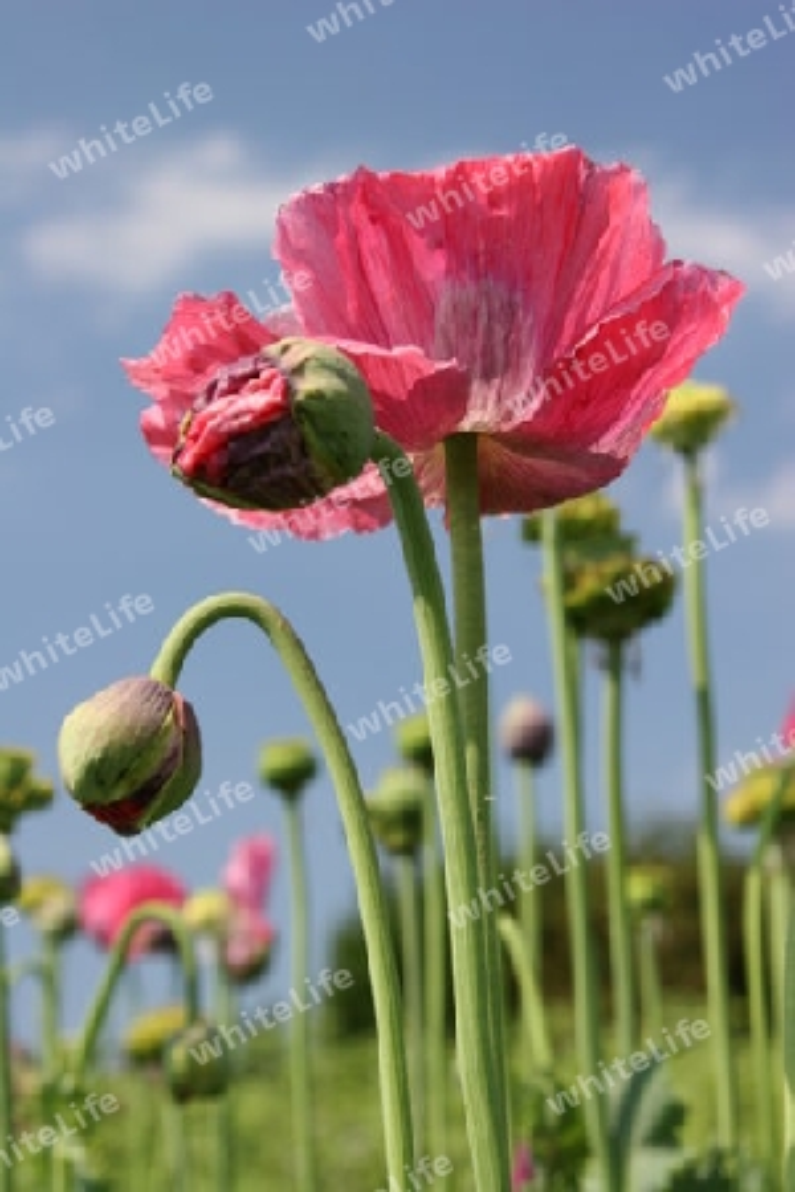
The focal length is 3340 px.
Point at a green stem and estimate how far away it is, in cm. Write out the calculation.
Position in the image: (478, 711)
Endpoints: (457, 435), (504, 1135)
Size in pixels = sqrt((504 - 457)^2 + (1135 - 435)^2) = 702 px
True size ≈ 11.8 cm
Distance from the camera = focal length * true size / size in pixels = 3340 * 11.8 / 702 = 56.1 cm
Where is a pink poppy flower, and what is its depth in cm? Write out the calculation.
Position in the image: (465, 329)
Endpoints: (131, 372), (740, 292)
Size in pixels = sqrt((740 - 131)^2 + (372 - 292)^2) = 614 px
True size ≈ 10.8 cm
Distance from the camera = focal length * true size / size in pixels = 3340 * 10.8 / 614 = 58.7 cm
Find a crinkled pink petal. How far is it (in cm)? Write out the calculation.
Position in the image: (473, 255)
Endpoints: (287, 266), (661, 245)
Size in pixels = sqrt((661 - 287)^2 + (266 - 245)^2) = 375 px
True size ≈ 6.6 cm
Distance from the camera = focal length * true size / size in pixels = 3340 * 6.6 / 375 = 58.8 cm
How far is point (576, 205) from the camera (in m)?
0.588
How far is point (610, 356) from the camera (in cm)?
58.3
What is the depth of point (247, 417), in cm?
51.6
